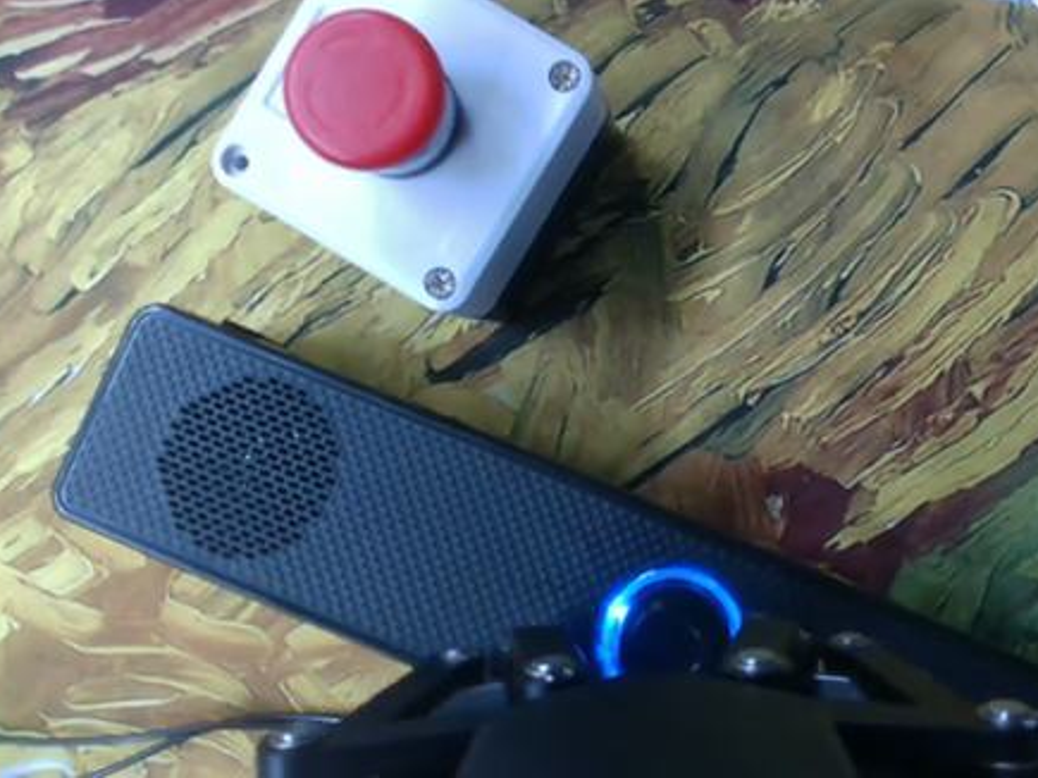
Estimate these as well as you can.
> To group a napkin with the speaker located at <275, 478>, which side of the photo, right or left, should it be placed on?
a) right
b) left
b
> Cutting away the image from the bottom up, is the red push button located at <366, 89> gone before the speaker?
a) no
b) yes
a
> Would pulling the speaker to the left bring it closer to the centre of the photo?
a) yes
b) no
b
> Which should a helper touch first if told to work through the objects from right to left in this photo, the red push button located at <366, 89> or the blue-lit knob?
a) the red push button
b) the blue-lit knob
b
> For a person standing opposite the camera and facing it, which side of the blue-lit knob is the red push button located at <366, 89> on from their point of view, left or right?
a) right
b) left
a
> If this photo were turned upside down, which would then appear higher in it: the blue-lit knob or the speaker?
a) the blue-lit knob
b) the speaker
a
